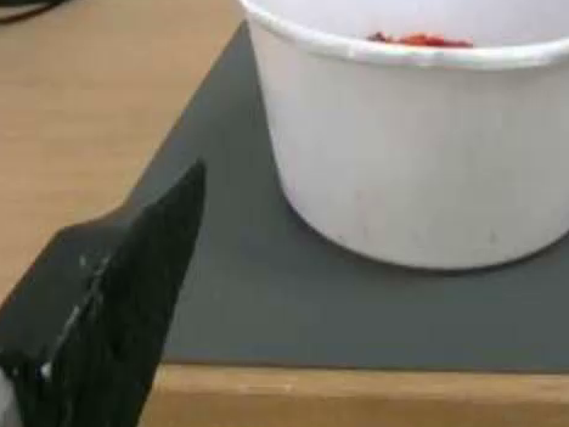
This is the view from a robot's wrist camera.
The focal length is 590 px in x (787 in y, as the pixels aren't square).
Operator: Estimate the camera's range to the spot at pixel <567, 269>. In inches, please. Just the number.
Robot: 10.8
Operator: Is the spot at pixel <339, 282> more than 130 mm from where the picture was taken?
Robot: Yes.
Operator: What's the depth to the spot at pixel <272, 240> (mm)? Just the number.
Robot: 318
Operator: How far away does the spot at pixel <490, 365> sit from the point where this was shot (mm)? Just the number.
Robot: 242
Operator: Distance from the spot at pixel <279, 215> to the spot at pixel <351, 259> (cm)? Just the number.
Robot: 5.3
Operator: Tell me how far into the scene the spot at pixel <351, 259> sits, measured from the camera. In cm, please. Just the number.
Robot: 30.0
